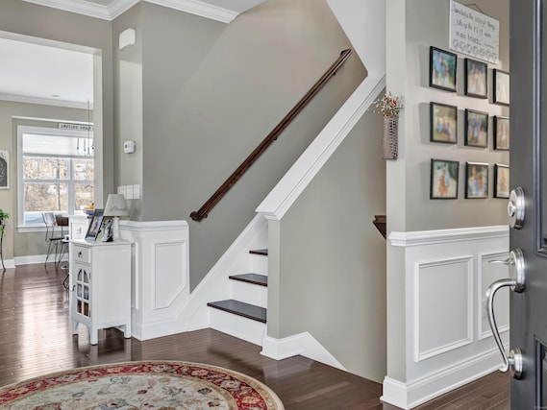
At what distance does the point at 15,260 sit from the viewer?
330 inches

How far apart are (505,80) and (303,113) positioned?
2.02 m

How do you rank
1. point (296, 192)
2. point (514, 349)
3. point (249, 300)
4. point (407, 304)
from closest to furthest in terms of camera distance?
1. point (514, 349)
2. point (407, 304)
3. point (296, 192)
4. point (249, 300)

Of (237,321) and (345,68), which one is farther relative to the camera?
(345,68)

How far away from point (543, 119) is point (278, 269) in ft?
9.10

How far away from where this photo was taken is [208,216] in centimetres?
438

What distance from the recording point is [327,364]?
11.5 feet

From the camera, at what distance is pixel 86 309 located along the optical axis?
388 cm

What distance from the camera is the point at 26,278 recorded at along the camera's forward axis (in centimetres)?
690

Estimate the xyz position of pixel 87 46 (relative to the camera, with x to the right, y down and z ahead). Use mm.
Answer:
(-1631, -1387, 4283)

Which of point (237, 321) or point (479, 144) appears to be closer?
point (479, 144)

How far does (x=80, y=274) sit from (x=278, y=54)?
9.11 feet

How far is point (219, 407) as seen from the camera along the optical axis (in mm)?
2593

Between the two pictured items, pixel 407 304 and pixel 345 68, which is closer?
pixel 407 304

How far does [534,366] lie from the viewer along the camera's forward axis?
2.68ft

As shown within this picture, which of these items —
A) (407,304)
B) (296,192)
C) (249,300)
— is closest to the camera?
(407,304)

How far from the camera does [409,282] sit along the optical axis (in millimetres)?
2822

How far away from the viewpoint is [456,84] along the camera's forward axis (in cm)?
309

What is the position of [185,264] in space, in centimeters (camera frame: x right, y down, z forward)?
(-76, 51, 423)

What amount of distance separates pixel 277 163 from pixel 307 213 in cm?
135

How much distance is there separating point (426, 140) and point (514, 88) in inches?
82.7

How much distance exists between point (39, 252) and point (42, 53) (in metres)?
4.16

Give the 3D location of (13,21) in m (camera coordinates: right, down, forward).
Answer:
(-2.08, -1.47, 3.92)
